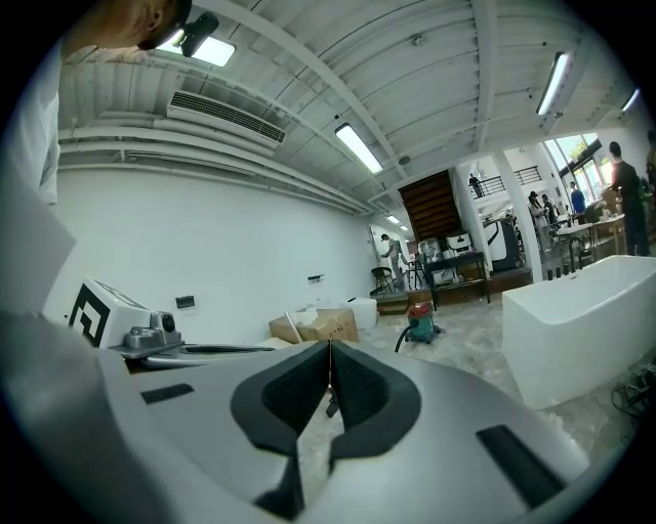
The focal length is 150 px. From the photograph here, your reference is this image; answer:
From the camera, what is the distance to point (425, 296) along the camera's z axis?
287.7 cm

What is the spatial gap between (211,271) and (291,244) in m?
1.195

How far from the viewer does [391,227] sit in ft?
20.571

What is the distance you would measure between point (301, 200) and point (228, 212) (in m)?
1.412

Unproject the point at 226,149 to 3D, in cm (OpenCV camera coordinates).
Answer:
(-110.5, -120.5, 123.4)

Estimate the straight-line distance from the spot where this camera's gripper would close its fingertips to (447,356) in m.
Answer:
1.781

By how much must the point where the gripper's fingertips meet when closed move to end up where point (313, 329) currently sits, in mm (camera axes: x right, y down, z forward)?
(-139, 494, 1127)

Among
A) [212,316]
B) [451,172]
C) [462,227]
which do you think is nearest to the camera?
[212,316]

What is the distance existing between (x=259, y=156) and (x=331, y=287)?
2.305m

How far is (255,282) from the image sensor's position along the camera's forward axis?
1.753m

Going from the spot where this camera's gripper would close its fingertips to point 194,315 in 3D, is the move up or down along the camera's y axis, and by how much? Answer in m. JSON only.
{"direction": "down", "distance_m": 0.446}

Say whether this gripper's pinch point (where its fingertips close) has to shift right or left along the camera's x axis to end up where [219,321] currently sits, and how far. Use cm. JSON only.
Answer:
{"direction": "left", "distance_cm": 112.4}

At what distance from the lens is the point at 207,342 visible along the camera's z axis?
1180 mm

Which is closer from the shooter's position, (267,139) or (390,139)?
(267,139)

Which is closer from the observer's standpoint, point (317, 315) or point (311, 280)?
point (317, 315)

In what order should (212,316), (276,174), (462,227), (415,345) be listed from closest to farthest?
(212,316), (415,345), (276,174), (462,227)

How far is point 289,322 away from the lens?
1.427 metres

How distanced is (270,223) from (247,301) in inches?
43.88

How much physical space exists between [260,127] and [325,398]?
2.716 metres

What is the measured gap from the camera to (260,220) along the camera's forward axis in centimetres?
198.4

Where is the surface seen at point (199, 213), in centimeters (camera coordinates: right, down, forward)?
(-145.3, -55.8, 137.1)

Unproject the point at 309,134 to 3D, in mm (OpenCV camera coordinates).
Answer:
(-286, -1714, 1695)

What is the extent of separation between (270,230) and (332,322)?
1.507 meters

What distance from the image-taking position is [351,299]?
2867 millimetres

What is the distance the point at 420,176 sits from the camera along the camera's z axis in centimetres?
277.6

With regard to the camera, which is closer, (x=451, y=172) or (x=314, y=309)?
(x=314, y=309)

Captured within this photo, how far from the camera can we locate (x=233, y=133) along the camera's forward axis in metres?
1.204
